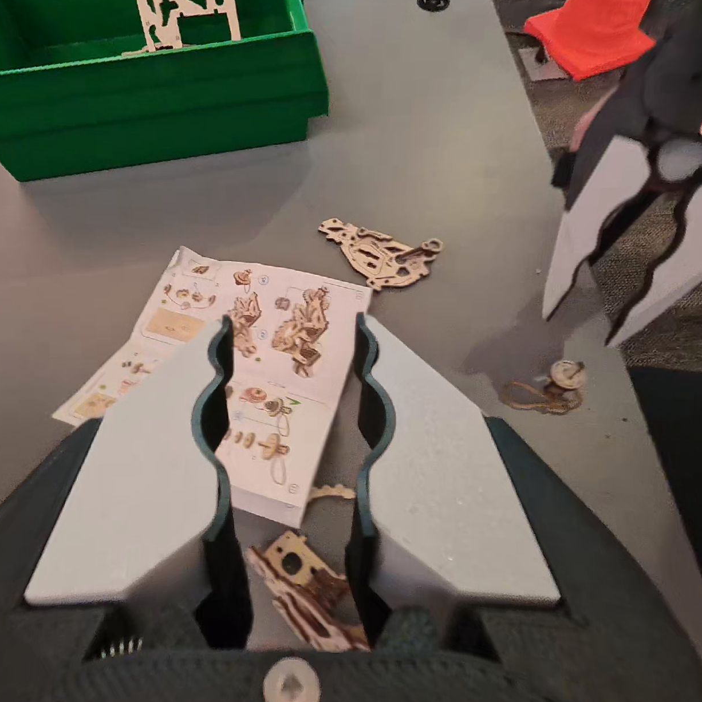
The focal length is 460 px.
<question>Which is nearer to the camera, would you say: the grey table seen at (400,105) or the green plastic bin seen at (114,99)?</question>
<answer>the green plastic bin</answer>
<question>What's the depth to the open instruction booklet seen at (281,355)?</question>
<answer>33.0 centimeters</answer>
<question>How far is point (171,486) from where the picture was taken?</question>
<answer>7.4 centimeters</answer>
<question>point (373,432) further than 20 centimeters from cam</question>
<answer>nope</answer>
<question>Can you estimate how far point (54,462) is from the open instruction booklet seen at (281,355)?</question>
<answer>25.5 centimeters</answer>
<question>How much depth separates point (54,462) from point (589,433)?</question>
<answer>25.8 centimeters</answer>
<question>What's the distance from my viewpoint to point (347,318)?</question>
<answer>33.7 centimeters</answer>
